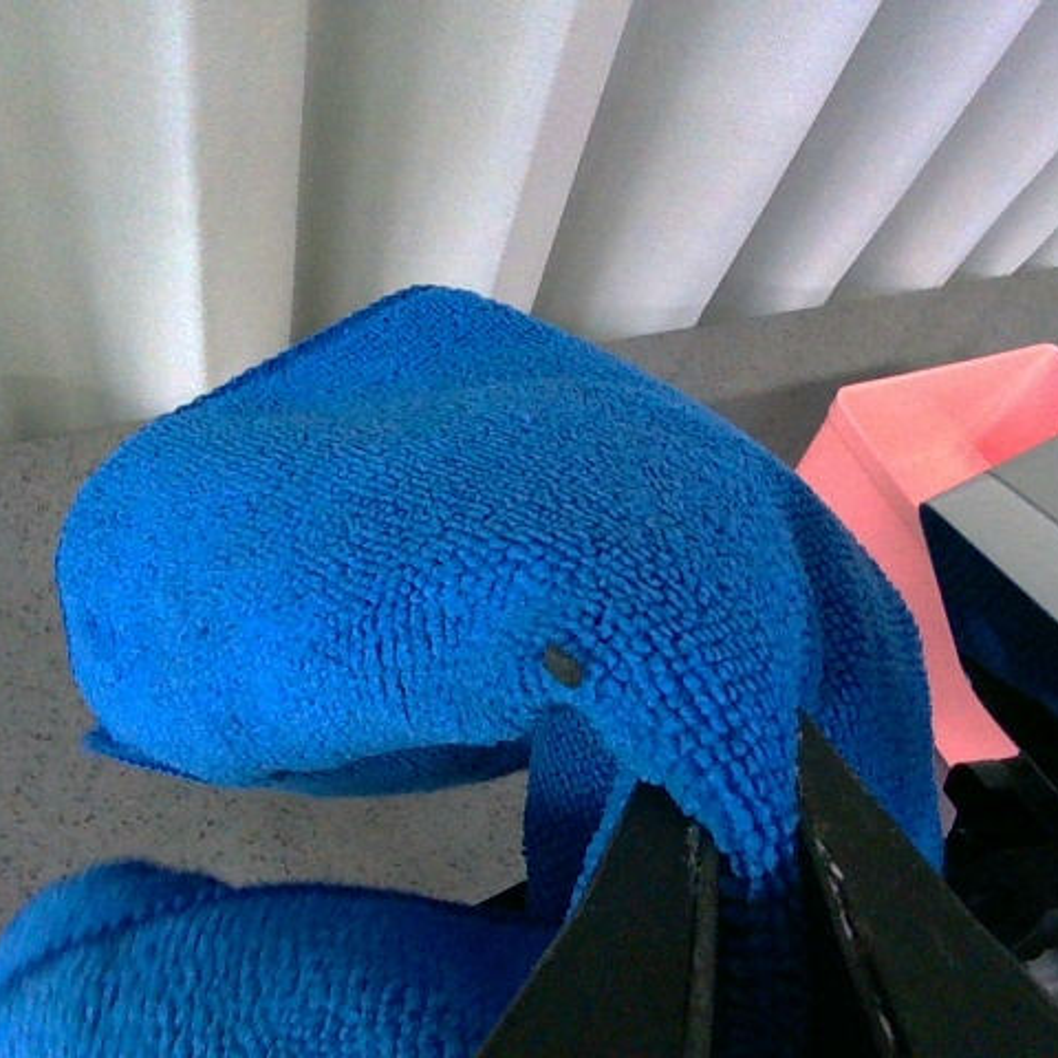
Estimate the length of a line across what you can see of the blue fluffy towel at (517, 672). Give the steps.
Actual size ≈ 12.2 cm
Edge pixels: (76, 672), (922, 672)
Apparent size = 922 - 76 = 846 px
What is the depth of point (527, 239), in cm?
50.1
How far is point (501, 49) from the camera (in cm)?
38.7
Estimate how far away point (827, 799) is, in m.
0.078
